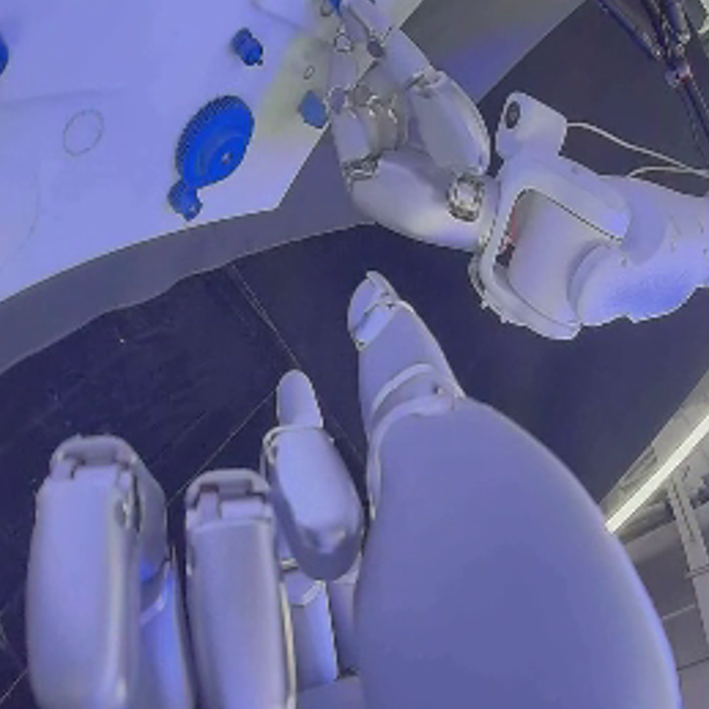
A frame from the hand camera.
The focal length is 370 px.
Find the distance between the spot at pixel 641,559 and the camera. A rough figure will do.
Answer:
201cm
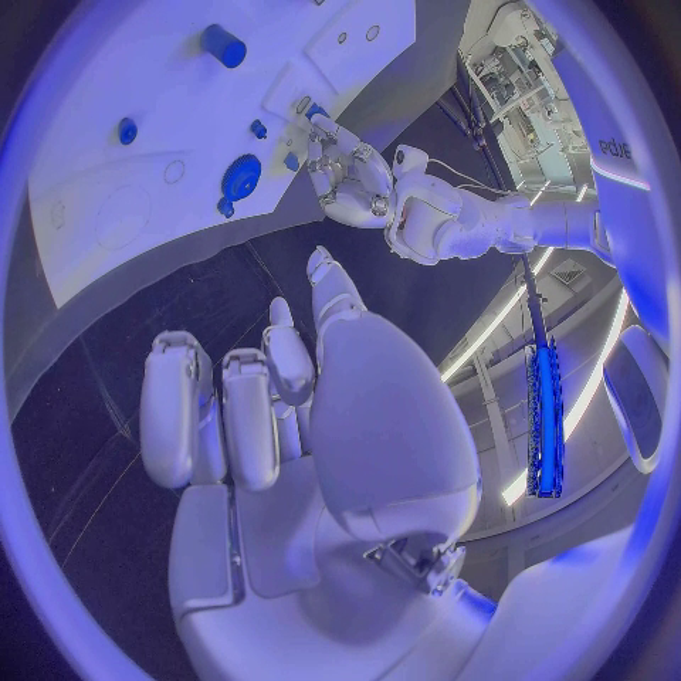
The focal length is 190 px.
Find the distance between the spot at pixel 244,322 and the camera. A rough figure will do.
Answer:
80cm
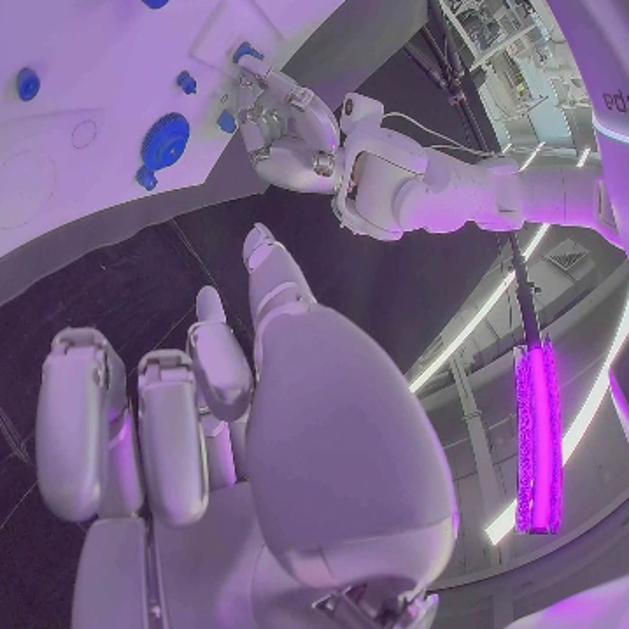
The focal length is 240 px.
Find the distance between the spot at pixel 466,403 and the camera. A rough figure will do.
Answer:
230cm
